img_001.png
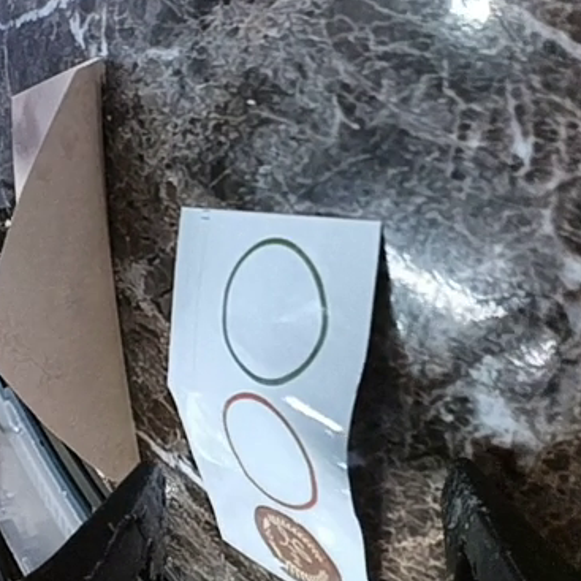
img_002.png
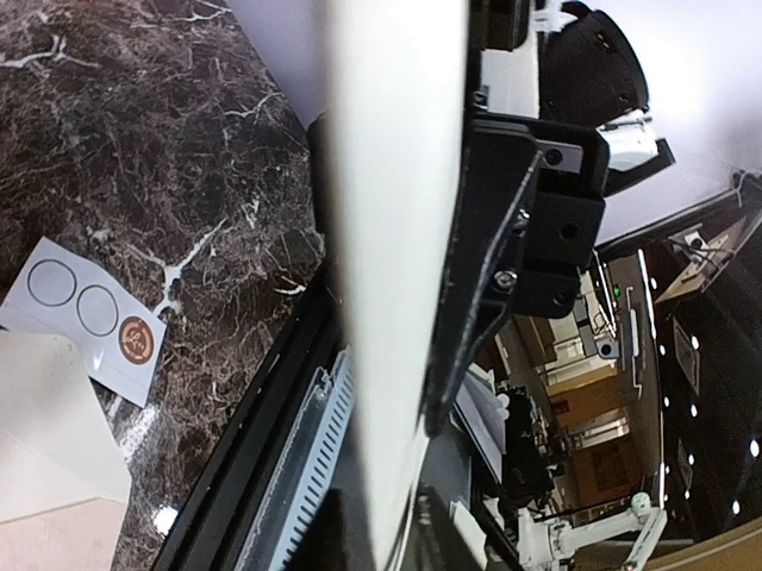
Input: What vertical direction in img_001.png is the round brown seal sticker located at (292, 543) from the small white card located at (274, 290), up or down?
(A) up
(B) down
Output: B
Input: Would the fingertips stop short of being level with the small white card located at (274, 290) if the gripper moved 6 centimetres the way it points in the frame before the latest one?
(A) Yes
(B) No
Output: B
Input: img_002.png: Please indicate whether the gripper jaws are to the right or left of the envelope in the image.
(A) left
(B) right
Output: B
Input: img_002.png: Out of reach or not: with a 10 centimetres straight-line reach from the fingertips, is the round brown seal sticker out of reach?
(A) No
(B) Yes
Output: B
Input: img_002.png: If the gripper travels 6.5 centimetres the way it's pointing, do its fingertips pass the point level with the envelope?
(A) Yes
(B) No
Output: A
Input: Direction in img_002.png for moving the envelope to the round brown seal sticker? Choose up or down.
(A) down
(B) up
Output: B
